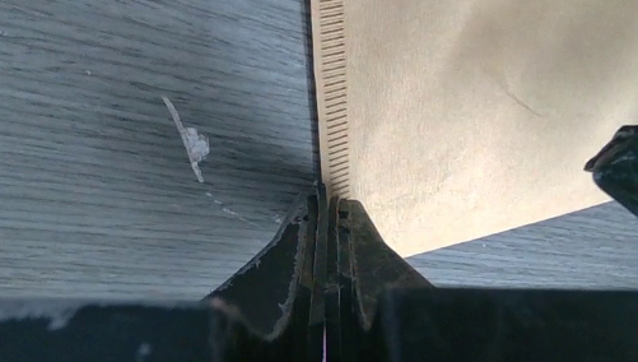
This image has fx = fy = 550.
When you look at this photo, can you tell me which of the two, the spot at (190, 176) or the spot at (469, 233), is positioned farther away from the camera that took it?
For the spot at (190, 176) versus the spot at (469, 233), the deeper object is the spot at (469, 233).
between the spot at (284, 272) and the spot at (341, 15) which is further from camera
In this photo, of the spot at (284, 272) and the spot at (341, 15), the more distant one is the spot at (341, 15).
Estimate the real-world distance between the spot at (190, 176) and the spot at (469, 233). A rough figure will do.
Measured point to point, the spot at (190, 176) and the spot at (469, 233) are 92 mm apart.
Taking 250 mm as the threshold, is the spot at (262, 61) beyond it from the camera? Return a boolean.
False
